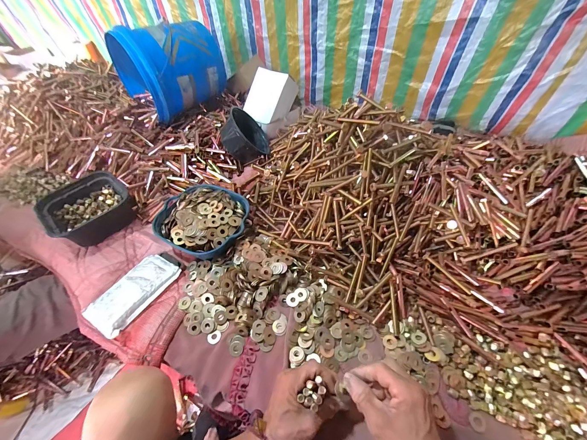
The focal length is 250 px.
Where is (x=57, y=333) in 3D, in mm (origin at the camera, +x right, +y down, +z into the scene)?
(-701, 336, 752)

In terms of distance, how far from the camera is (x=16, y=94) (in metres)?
1.003

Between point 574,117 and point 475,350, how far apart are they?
809 mm

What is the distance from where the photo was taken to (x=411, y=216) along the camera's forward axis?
21.42 inches

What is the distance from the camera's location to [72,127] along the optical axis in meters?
0.854

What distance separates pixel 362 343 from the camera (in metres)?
0.453

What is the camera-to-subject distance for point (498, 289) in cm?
51.6

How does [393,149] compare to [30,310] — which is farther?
[30,310]

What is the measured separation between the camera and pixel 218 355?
449 mm

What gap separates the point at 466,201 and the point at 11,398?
1341 mm

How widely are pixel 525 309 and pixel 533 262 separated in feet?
0.308

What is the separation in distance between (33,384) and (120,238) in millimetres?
614

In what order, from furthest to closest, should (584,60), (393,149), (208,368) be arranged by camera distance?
(584,60) → (393,149) → (208,368)

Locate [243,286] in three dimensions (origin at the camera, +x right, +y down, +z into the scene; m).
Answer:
(-0.099, 0.132, 0.501)

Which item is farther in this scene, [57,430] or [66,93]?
[66,93]

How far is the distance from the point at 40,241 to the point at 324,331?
0.704m

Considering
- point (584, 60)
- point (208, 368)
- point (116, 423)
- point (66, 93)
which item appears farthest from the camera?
point (66, 93)

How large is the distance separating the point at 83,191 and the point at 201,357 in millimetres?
504

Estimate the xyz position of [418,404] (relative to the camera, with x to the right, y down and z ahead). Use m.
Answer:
(0.138, 0.204, 0.279)

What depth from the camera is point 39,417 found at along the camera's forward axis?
73.5cm

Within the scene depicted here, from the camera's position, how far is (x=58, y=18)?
140.1cm

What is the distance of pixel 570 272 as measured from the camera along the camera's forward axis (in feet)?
1.573

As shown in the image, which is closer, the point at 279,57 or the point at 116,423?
the point at 116,423
